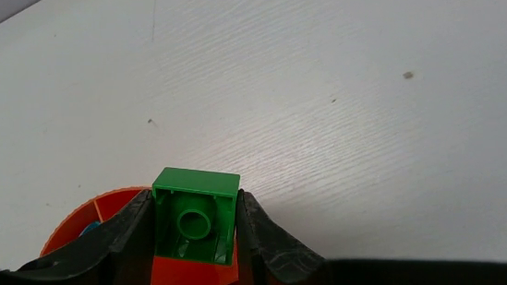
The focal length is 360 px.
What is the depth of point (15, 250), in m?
0.34
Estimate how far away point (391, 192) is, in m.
0.26
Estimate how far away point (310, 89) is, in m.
0.28
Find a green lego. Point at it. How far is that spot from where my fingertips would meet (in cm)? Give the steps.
Where the fingertips would meet: pixel (197, 198), depth ≈ 14.9 cm
Green lego: pixel (195, 200), depth ≈ 13.6 cm
Forward = object depth - fingertip depth = 13.6 - 14.9 = -1.3 cm
Right of the fingertips ≈ 0.0 cm
Down from the fingertips ≈ -0.1 cm
Straight-line distance = √(forward² + right² + down²) = √((-1.3)² + 0.0² + (-0.1)²) = 1.3 cm
